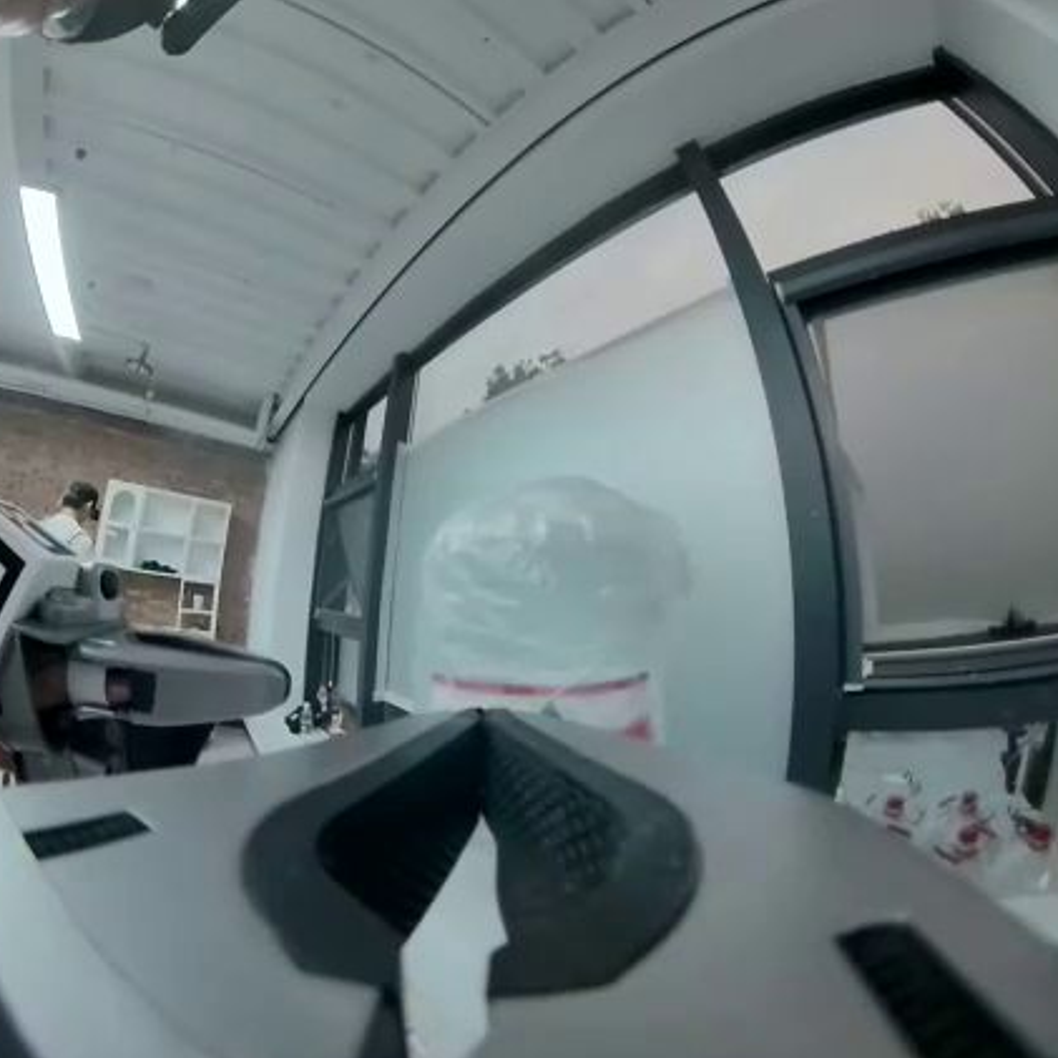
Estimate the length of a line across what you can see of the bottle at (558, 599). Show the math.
Real span ≈ 22.3 cm
Endpoints: (421, 578), (666, 617)
Span in pixels = √((666 - 421)² + (617 - 578)²) = 248 px
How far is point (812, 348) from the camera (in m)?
0.605
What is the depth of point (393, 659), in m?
1.633
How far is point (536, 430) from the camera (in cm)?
121.9
